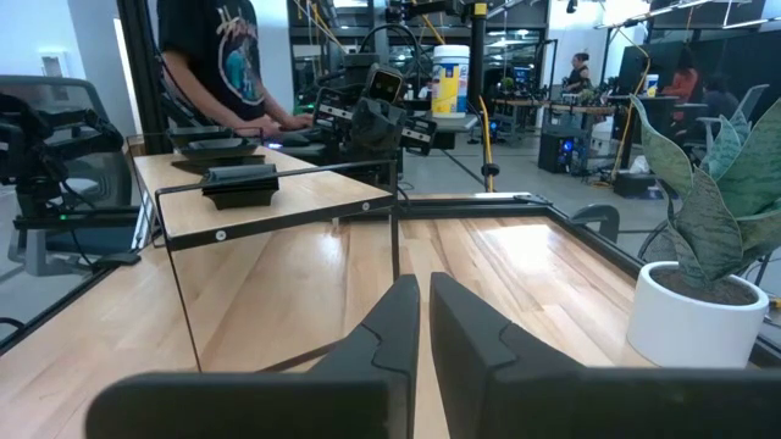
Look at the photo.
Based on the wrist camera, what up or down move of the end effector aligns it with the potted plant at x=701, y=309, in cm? down by 12.9
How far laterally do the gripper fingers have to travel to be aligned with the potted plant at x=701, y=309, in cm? right by 25.4
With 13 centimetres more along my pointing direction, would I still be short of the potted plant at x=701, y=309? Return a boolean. true
